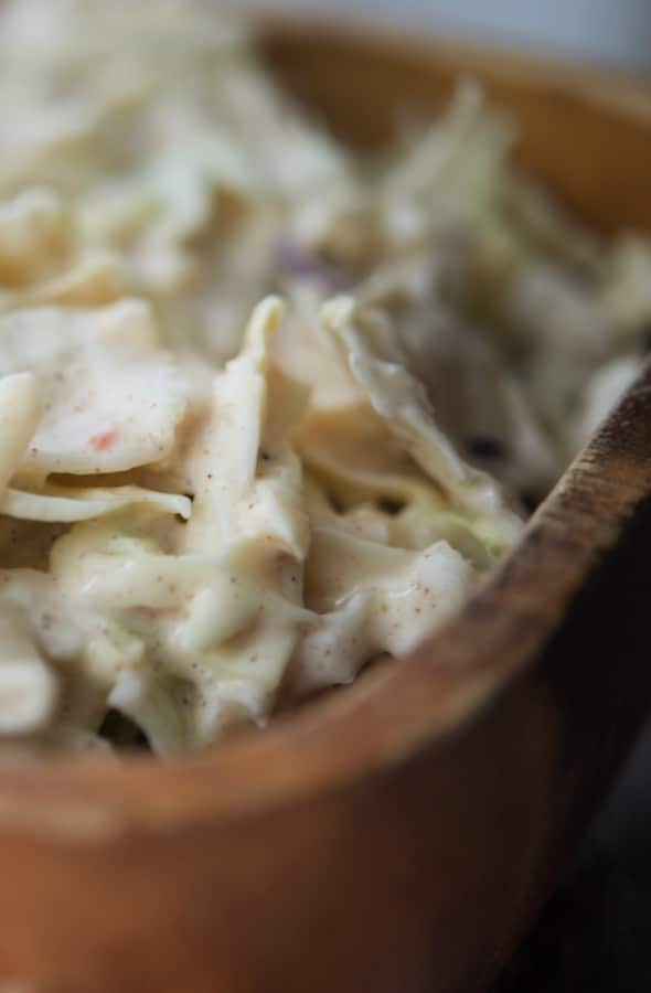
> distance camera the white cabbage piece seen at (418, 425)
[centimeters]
About 20.1 cm.
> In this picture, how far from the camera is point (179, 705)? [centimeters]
Close to 17.5 cm.
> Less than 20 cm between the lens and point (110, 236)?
No
